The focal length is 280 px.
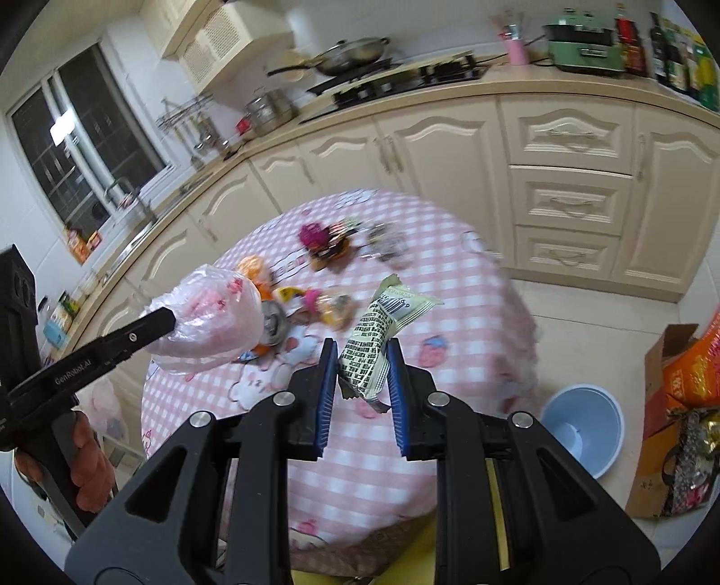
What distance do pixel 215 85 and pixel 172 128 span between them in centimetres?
42.9

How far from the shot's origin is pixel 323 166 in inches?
42.95

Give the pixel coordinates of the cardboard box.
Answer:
(666, 405)

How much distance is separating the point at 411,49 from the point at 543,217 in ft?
3.11

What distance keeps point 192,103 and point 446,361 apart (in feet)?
6.93

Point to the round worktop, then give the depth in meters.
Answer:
[477, 287], 0.246 meters

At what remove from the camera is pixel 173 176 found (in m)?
1.43

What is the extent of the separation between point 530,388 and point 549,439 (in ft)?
0.90

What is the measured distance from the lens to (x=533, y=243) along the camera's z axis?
84.4 cm

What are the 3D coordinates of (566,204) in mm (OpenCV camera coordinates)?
(627, -223, 664)

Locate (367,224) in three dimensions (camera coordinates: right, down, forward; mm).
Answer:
(8, -76, 399)

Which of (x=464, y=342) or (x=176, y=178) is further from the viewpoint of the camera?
(x=176, y=178)

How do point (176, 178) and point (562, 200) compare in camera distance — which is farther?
point (176, 178)

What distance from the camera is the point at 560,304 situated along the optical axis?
864 millimetres

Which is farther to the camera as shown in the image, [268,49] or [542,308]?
[268,49]

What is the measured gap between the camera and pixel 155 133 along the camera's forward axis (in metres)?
1.25

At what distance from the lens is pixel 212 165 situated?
1.55 meters

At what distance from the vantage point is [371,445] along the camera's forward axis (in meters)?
0.18

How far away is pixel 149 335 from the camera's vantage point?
14.1 centimetres

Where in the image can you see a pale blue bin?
(583, 428)
